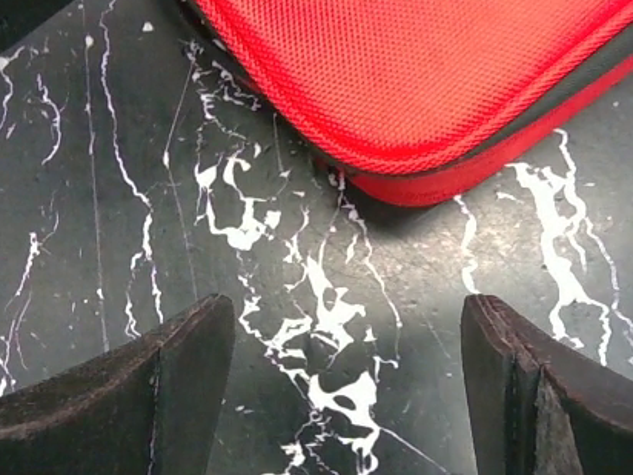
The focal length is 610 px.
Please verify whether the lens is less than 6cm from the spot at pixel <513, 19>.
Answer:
No
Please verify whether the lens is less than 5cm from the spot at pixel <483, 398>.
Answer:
No
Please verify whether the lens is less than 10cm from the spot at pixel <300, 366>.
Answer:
No
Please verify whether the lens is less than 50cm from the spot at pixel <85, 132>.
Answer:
Yes
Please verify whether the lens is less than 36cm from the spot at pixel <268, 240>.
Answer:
Yes
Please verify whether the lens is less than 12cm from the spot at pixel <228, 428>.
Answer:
No
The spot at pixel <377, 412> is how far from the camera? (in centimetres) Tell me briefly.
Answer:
I'd estimate 25cm.
